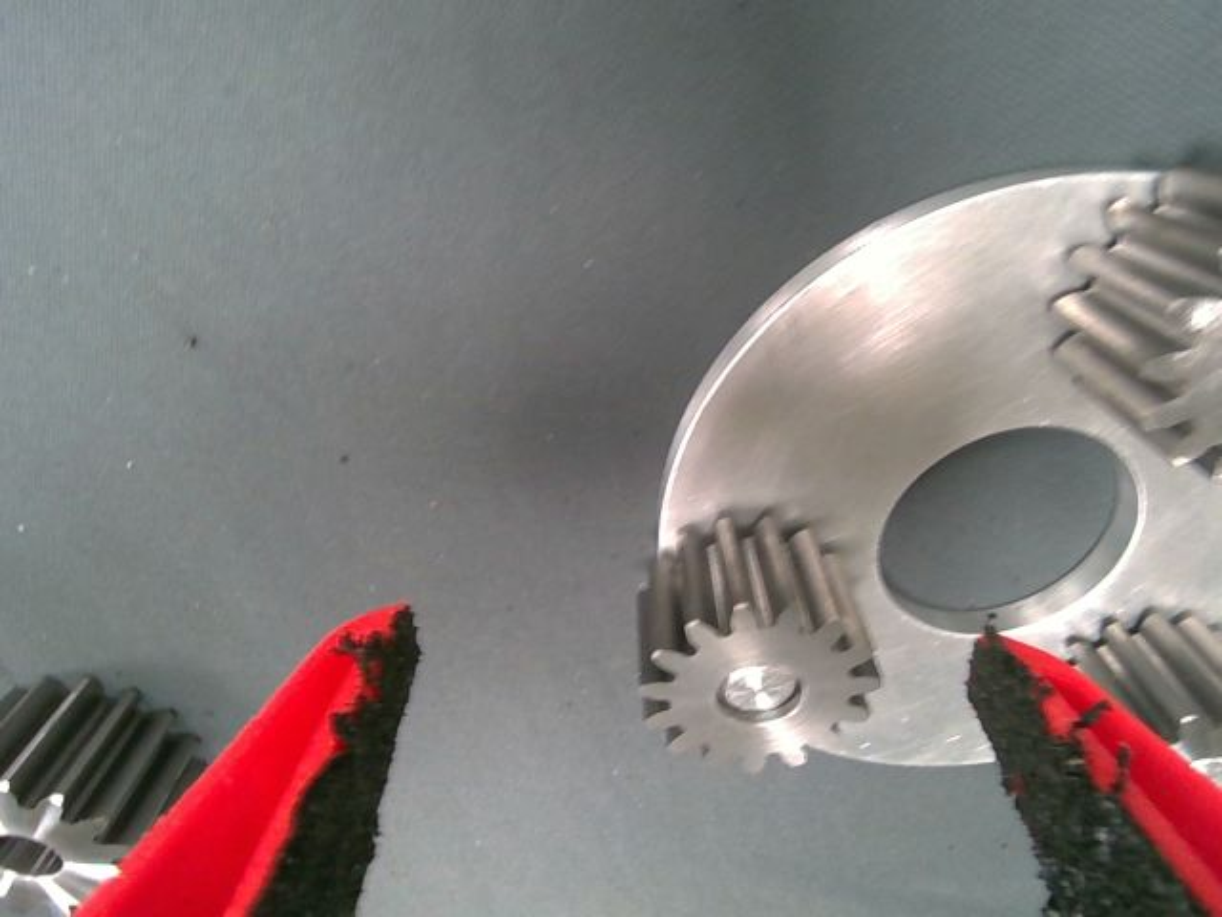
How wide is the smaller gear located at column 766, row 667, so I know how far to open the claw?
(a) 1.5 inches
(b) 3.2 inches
(a)
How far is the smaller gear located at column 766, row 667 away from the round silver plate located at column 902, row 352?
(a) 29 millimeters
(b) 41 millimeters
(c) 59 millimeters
(c)
